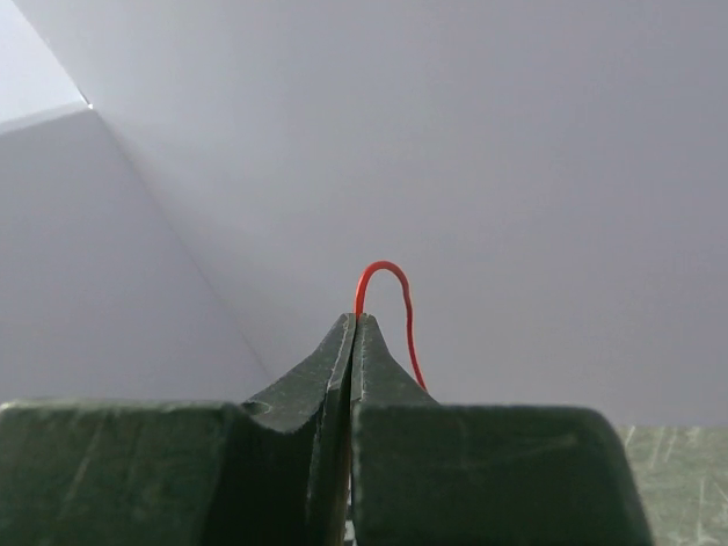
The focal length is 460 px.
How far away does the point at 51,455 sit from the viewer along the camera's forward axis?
0.106 feet

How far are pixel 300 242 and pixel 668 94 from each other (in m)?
0.633

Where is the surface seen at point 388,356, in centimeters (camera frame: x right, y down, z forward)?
(0.6, 1.9, 10.6)

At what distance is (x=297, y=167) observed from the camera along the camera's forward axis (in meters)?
0.813

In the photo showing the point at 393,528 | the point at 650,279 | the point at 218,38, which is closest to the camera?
the point at 393,528

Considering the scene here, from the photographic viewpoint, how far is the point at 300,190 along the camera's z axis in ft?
2.746

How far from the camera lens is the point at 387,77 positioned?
0.660m

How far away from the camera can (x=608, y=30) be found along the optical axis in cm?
51.9

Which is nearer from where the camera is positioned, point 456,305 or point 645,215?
point 645,215

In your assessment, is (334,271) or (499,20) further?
(334,271)

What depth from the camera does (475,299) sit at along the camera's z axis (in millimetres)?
796

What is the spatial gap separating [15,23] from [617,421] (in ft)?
5.114

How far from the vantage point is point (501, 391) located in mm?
877

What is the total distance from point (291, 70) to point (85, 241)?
0.517m

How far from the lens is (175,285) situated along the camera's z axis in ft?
3.365

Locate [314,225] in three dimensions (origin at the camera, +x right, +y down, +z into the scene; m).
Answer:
(-0.093, -0.090, 0.865)

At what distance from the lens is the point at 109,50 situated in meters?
0.857

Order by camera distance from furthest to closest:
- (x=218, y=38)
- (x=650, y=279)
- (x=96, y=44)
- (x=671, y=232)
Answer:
(x=96, y=44) > (x=218, y=38) > (x=650, y=279) > (x=671, y=232)

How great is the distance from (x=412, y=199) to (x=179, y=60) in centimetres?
48.2

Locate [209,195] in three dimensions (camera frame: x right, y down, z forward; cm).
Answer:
(-31.9, -16.0, 94.4)

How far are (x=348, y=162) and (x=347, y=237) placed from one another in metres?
0.144

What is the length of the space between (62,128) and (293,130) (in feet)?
1.551

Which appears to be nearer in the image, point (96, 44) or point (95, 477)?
point (95, 477)
